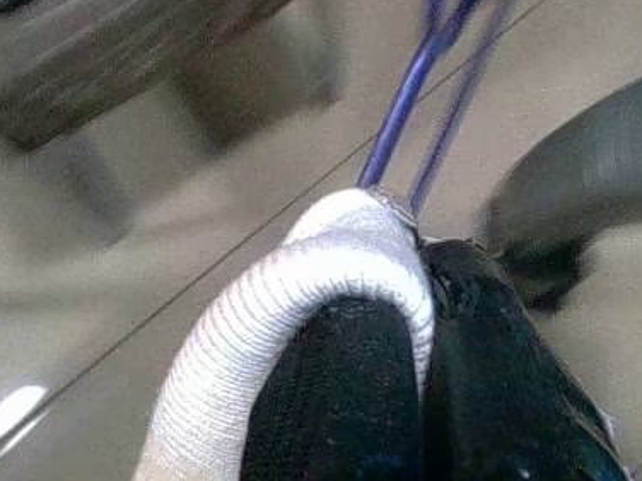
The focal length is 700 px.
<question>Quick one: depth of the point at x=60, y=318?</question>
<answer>95.3 cm</answer>
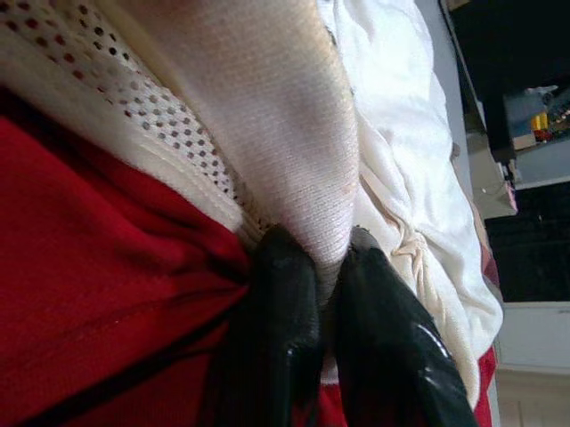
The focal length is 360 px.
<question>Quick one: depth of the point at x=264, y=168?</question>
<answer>7.8 cm</answer>
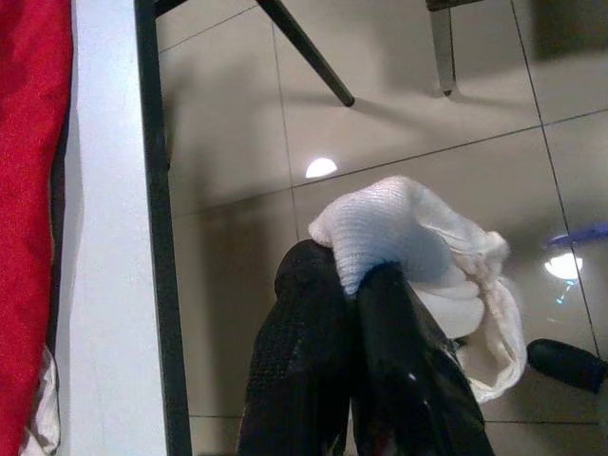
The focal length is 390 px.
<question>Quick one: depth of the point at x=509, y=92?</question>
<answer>76.7 cm</answer>
